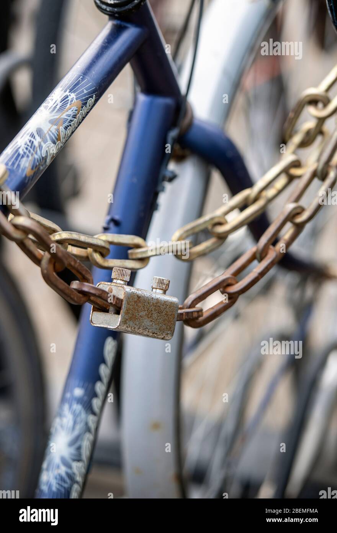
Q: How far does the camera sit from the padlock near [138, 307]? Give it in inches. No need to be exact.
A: ~24 in.
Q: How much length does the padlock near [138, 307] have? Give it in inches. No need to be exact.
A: ~2 in.
